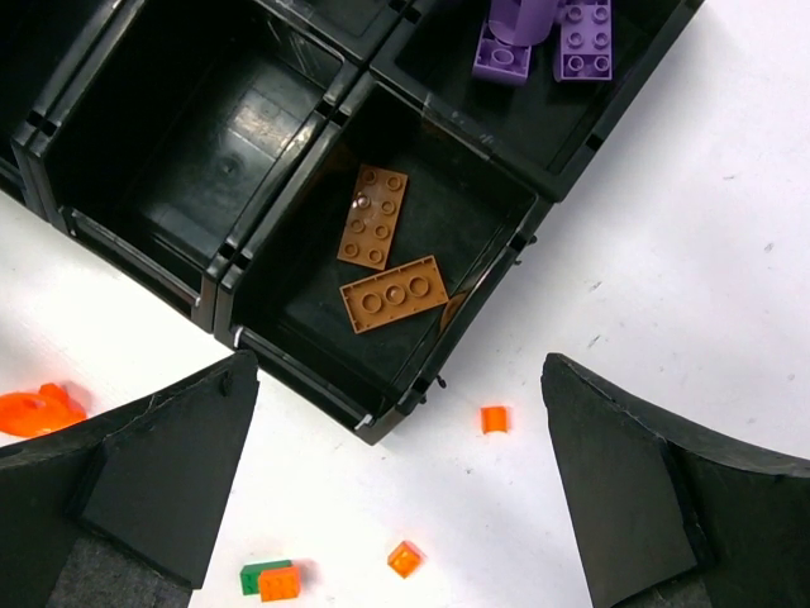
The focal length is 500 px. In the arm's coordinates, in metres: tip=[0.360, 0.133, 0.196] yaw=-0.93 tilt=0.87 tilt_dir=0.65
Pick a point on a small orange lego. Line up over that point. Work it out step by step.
Small orange lego: at (406, 557)
Spot straight below the gripper: (411, 327)
Offset right in the picture ≈ -0.003 m
Offset up in the picture ≈ -0.154 m
Picture right, in the arm's axes = (cos(yaw), sin(yaw)) = (cos(-0.93), sin(-0.93)) = (0.598, -0.802)
Picture up, in the arm's axes = (-sin(yaw), cos(yaw)) = (0.802, 0.598)
Move = offset right * picture right + offset up * picture up = -0.003 * (0.598, -0.802) + (-0.154) * (0.802, 0.598) = (-0.125, -0.090) m
New position = tip + move = (0.360, 0.133) + (-0.125, -0.090) = (0.235, 0.043) m
Length of the move = sqrt((-0.125)^2 + (-0.090)^2) = 0.154 m
Lined up before the move (within 0.02 m)? 0.154 >= 0.02, so no
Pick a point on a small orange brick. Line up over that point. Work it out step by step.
Small orange brick: at (280, 583)
Spot straight below the gripper: (411, 327)
Offset right in the picture ≈ -0.084 m
Offset up in the picture ≈ -0.167 m
Picture right, in the arm's axes = (cos(yaw), sin(yaw)) = (cos(-0.93), sin(-0.93)) = (0.598, -0.802)
Picture up, in the arm's axes = (-sin(yaw), cos(yaw)) = (0.802, 0.598)
Move = offset right * picture right + offset up * picture up = -0.084 * (0.598, -0.802) + (-0.167) * (0.802, 0.598) = (-0.184, -0.032) m
New position = tip + move = (0.360, 0.133) + (-0.184, -0.032) = (0.176, 0.101) m
Length of the move = sqrt((-0.184)^2 + (-0.032)^2) = 0.187 m
Lined up before the move (within 0.02 m)? 0.187 >= 0.02, so no
